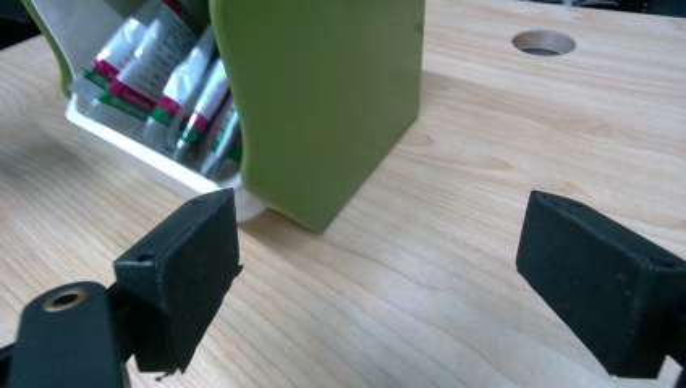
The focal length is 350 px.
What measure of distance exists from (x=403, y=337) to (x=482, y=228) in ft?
0.232

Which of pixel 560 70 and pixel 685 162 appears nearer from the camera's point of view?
pixel 685 162

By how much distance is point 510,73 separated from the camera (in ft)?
0.901

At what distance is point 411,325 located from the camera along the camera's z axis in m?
0.151

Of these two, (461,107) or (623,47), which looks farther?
(623,47)

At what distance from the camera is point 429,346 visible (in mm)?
144

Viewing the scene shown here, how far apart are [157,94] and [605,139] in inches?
10.27

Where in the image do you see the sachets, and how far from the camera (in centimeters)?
(164, 83), 18.5 centimeters

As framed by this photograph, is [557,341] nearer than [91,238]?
Yes

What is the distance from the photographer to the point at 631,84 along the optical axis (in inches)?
9.79

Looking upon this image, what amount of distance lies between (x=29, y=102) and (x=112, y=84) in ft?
0.798

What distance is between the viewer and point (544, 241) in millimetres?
84

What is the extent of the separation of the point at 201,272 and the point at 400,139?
7.13 inches

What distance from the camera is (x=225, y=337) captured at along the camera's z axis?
156mm

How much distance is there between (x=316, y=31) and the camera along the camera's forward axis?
12.6cm

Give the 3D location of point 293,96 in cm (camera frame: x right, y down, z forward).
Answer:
(-1.8, -3.5, 12.8)

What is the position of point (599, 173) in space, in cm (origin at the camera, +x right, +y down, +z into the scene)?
(14.4, -1.1, 19.6)

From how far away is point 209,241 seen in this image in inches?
3.05
